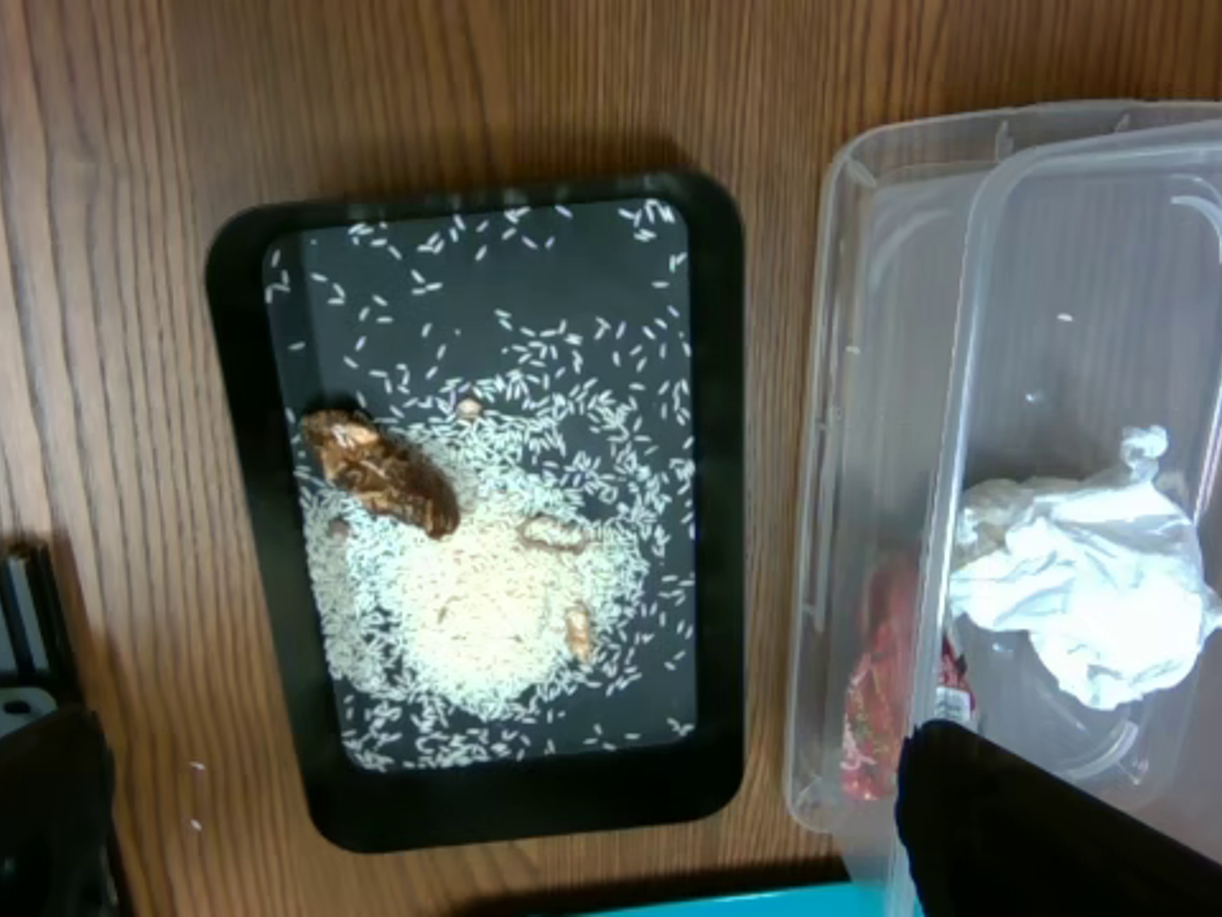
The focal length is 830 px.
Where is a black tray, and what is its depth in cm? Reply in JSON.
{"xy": [668, 780], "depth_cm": 39.4}
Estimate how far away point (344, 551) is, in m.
0.35
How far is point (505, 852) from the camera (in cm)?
40.9
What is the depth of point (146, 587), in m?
0.36
